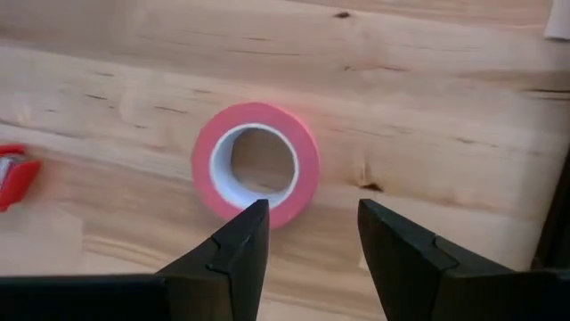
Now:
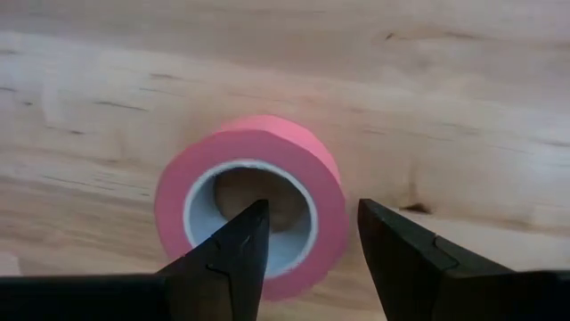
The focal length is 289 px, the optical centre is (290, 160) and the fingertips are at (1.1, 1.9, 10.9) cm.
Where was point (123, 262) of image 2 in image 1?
[158, 224]
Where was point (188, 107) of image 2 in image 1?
[215, 111]
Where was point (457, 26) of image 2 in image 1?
[389, 62]
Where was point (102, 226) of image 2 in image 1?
[147, 196]
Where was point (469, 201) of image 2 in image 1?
[410, 183]
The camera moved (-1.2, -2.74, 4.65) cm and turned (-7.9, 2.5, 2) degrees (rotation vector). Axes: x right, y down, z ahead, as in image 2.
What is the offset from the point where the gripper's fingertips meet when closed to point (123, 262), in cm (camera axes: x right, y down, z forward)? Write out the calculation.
In image 1: (158, 224)
Lens distortion: small
With the camera's turn undone = (158, 224) rotated by (7.9, -2.5, -2) degrees = (147, 189)
Parallax in y = 189 - 262 = -73 px
Pixels from centre = 189 - 160 = 29 px
Depth = (focal length × move down - pixels from centre × move ahead) / parallax = (289 × (-2.74) - 29 × 4.65) / (-73) = (-791.86 - 134.85) / (-73) = -926.71 / (-73) = 12.7 cm
Right of the camera = (x - centre x) × depth / focal length = (123 - 290) × 12.7 / 289 = -7.3 cm
Down from the camera = (y - centre y) × depth / focal length = (262 - 160) × 12.7 / 289 = 4.5 cm
From the fingertips = (right, down, depth) - fingertips = (-7.3, 4.5, 12.7) - (1.1, 1.9, 10.9) = (-8.4, 2.6, 1.8) cm
If I closed now, would that point be between the fingertips? no
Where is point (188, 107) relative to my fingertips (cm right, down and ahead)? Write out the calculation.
In image 1: (215, 111)
Lens distortion: small
With the camera's turn undone = (215, 111) rotated by (7.9, -2.5, -2) degrees = (196, 71)
Parallax in y = 71 - 107 = -36 px
Pixels from centre = 71 - 160 = -89 px
Depth = (focal length × move down - pixels from centre × move ahead) / parallax = (289 × (-2.74) - (-89) × 4.65) / (-36) = (-791.86 - (-413.85)) / (-36) = -378.01 / (-36) = 10.5 cm
Right of the camera = (x - centre x) × depth / focal length = (188 - 290) × 10.5 / 289 = -3.7 cm
Down from the camera = (y - centre y) × depth / focal length = (107 - 160) × 10.5 / 289 = -1.9 cm
From the fingertips = (right, down, depth) - fingertips = (-3.7, -1.9, 10.5) - (1.1, 1.9, 10.9) = (-4.8, -3.8, -0.4) cm
If I closed now, would that point be between the fingertips? no
